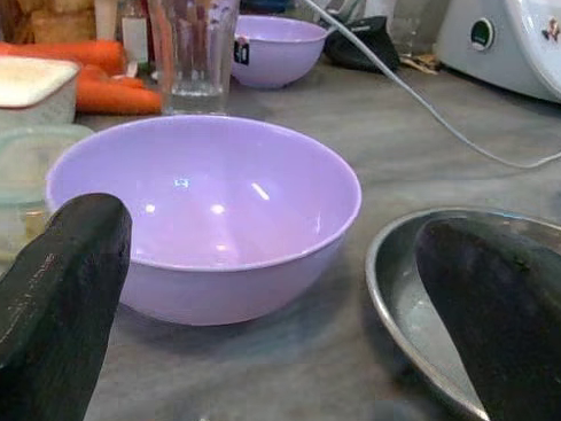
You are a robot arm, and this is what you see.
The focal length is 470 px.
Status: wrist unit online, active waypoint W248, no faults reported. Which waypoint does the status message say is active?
The active waypoint is W248.
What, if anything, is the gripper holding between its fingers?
The gripper doesn't appear to be holding anything between its fingers.
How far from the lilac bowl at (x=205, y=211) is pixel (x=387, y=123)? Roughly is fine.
283 mm
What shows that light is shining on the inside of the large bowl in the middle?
Small bright reflections are visible on its glossy inner surface.
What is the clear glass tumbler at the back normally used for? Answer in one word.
Drinking
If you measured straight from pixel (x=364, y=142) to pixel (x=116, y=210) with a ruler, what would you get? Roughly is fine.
364 mm
